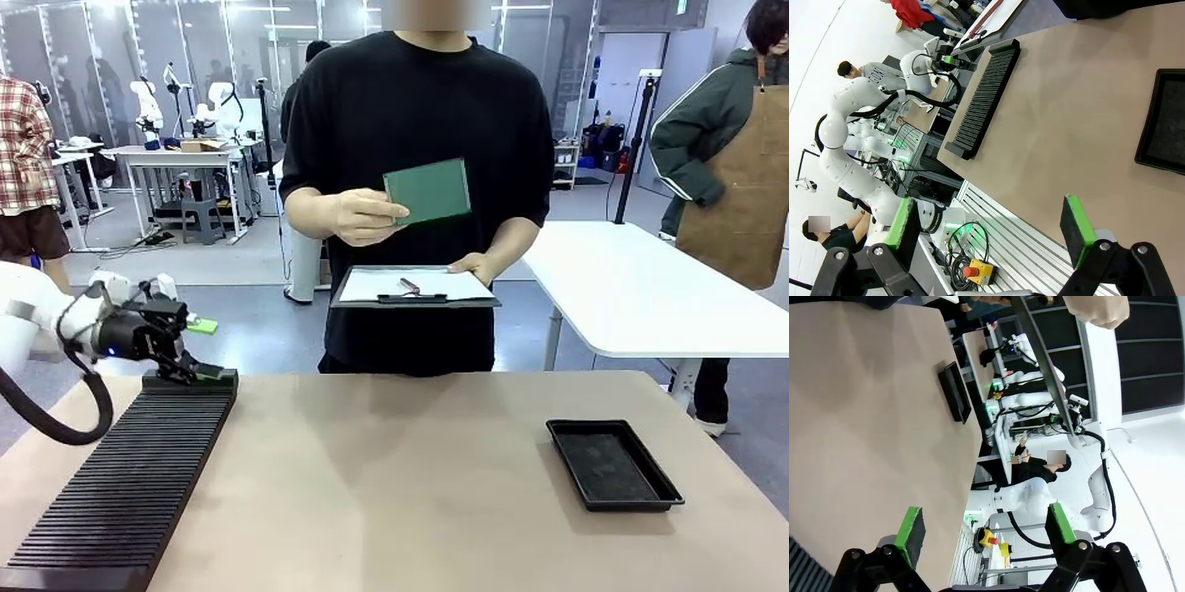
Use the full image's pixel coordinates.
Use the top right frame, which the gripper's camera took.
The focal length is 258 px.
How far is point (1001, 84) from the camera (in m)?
0.91
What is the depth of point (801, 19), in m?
3.80
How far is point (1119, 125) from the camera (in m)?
0.48
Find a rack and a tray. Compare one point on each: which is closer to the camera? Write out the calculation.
Rack: at (984, 95), depth ≈ 97.3 cm
Tray: at (1177, 123), depth ≈ 35.5 cm
Depths: 35.5 < 97.3
Answer: tray
